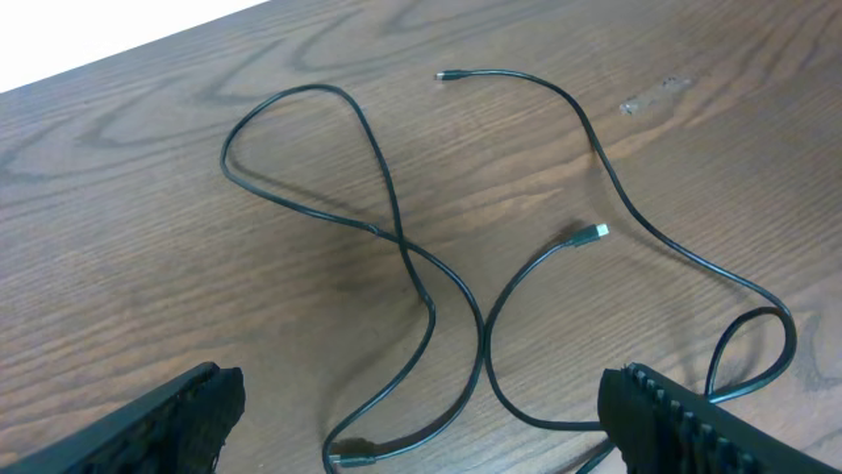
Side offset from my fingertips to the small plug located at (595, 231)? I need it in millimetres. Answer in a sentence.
To line the gripper up with the small plug located at (595, 231), it needs to move 129 millimetres to the right.
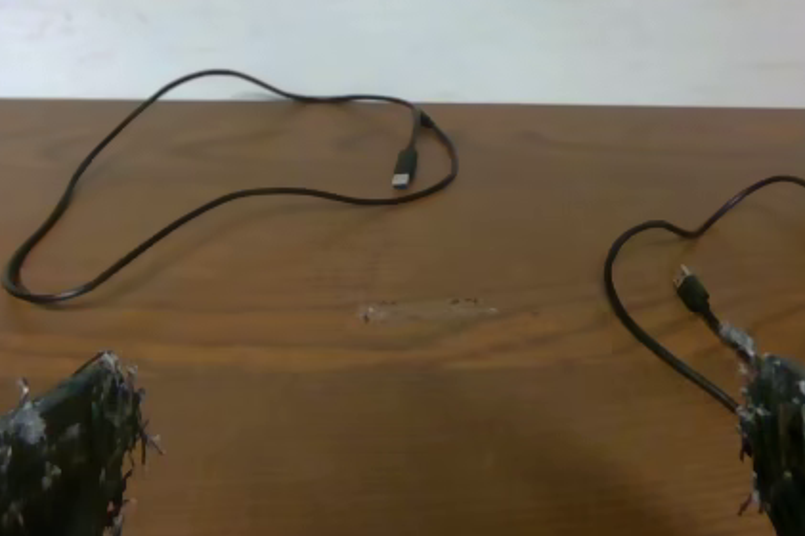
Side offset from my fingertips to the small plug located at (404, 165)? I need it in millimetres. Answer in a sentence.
To line the gripper up with the small plug located at (404, 165), it needs to move 17 millimetres to the left.
